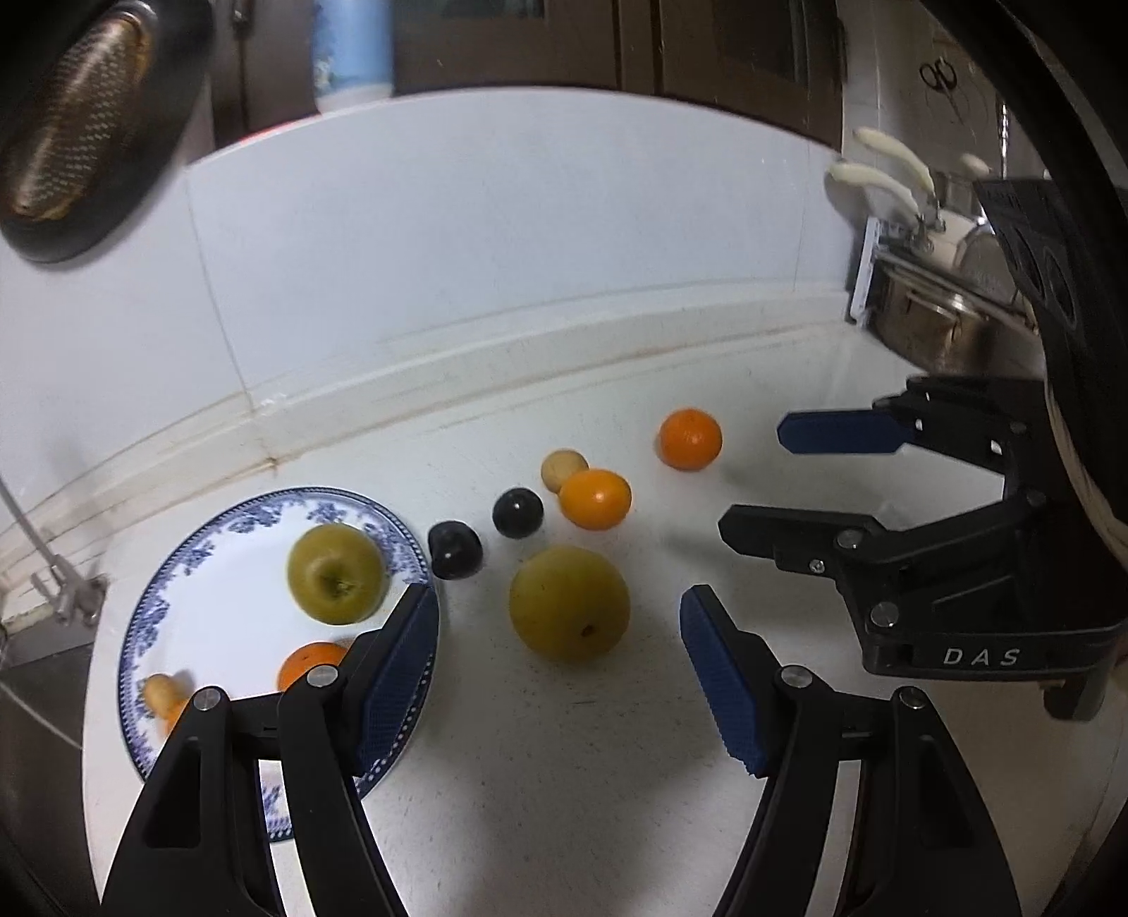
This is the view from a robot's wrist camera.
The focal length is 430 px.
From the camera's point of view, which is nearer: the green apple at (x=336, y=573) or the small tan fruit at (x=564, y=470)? green apple
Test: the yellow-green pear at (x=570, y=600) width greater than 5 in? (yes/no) No.
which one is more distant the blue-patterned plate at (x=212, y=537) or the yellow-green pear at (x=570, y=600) blue-patterned plate
